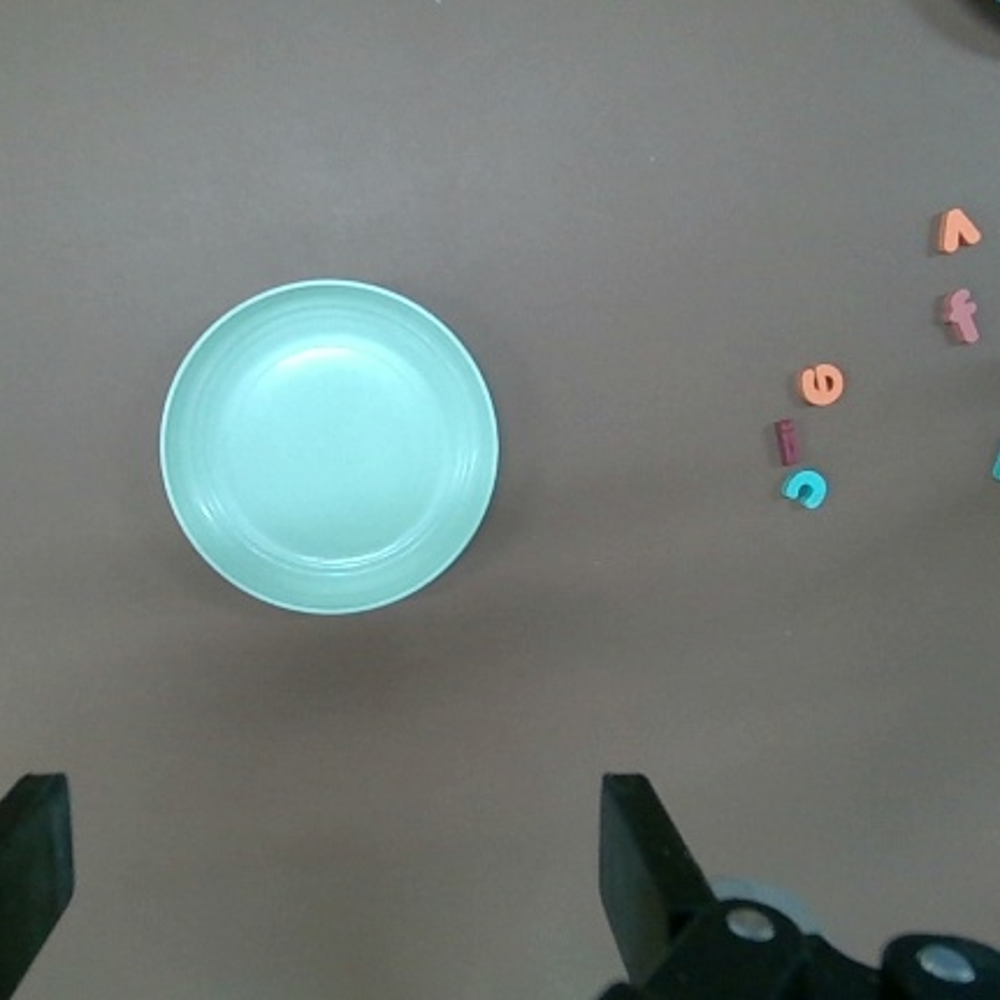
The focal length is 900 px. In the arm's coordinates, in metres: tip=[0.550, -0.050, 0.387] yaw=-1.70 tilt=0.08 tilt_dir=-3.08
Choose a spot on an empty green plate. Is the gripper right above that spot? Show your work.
Empty green plate: at (328, 448)
Going straight down, the gripper lands at: (368, 451)
Gap right in the picture ≈ -0.024 m
Gap up in the picture ≈ 0.002 m
Picture right, in the arm's axes = (cos(yaw), sin(yaw)) = (cos(-1.70), sin(-1.70)) = (-0.129, -0.992)
Picture up, in the arm's axes = (-sin(yaw), cos(yaw)) = (0.992, -0.129)
Move = gap right * picture right + gap up * picture up = -0.024 * (-0.129, -0.992) + 0.002 * (0.992, -0.129) = (0.005, 0.024) m
Goal = tip + move = (0.550, -0.050) + (0.005, 0.024) = (0.555, -0.026) m
Length of the move = sqrt(0.005^2 + 0.024^2) = 0.025 m
Lined up (within 0.02 m)? 0.025 >= 0.02, so no
